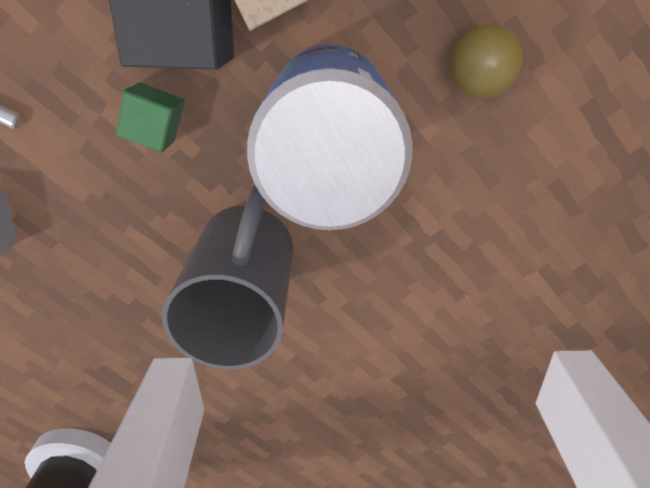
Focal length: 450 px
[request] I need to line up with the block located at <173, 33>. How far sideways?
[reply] Approximately 8.6cm left.
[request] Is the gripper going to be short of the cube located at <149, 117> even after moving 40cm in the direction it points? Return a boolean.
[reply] False
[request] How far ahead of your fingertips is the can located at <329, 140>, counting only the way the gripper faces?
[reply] Around 11.8cm forward.
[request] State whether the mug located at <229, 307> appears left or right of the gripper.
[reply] It's left for the mug located at <229, 307>.
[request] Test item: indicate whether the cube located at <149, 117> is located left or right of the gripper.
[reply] Left, I think.
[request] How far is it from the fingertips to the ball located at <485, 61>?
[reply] The gap is 20.8cm.
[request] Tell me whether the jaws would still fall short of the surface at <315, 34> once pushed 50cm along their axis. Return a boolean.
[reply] False
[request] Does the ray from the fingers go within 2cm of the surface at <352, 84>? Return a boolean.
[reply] False
